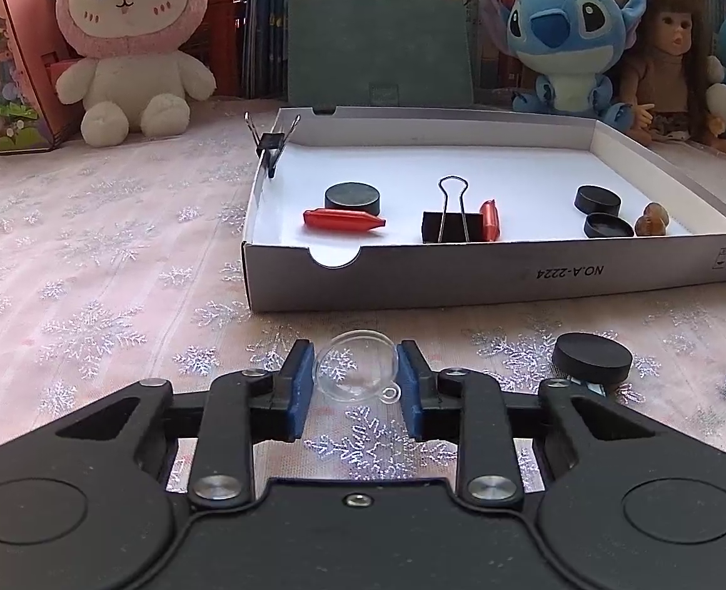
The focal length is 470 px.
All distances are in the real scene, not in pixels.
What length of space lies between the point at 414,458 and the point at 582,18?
47.9 centimetres

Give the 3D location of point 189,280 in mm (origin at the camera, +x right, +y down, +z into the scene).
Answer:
(-86, -6, 219)

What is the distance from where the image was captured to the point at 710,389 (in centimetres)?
16.2

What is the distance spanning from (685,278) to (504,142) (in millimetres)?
225

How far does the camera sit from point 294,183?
310 mm

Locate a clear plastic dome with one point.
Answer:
[355, 371]

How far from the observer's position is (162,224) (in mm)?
264

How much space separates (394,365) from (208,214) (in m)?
0.16

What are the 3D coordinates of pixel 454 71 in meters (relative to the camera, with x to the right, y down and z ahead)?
(0.109, -0.258, 0.494)

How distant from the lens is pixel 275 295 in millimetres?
197

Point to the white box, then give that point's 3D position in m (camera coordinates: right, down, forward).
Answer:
(486, 277), at (0.055, -0.007, 0.201)

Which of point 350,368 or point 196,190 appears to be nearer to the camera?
point 350,368

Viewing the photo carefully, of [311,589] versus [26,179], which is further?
[26,179]

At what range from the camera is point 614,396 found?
164 millimetres

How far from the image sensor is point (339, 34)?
474 mm

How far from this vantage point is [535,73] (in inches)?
21.24

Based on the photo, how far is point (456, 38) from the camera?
0.49 metres

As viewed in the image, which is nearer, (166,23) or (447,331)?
(447,331)

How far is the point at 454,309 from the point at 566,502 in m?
0.15
